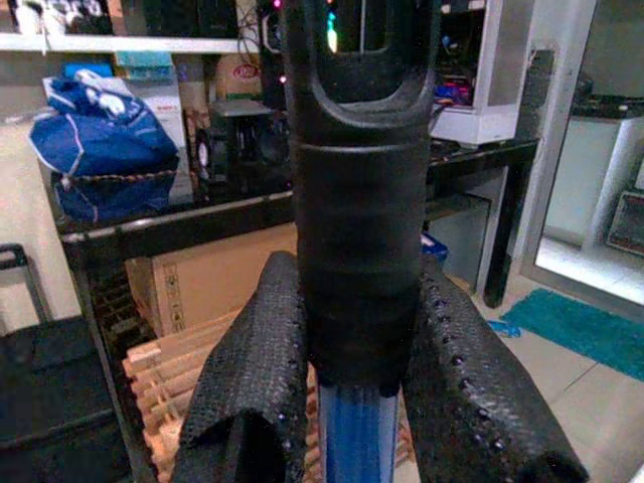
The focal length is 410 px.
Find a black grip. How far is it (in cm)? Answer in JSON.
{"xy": [358, 153], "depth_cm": 6.4}
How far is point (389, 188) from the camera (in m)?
0.067
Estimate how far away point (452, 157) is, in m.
1.115
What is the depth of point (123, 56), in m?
1.096
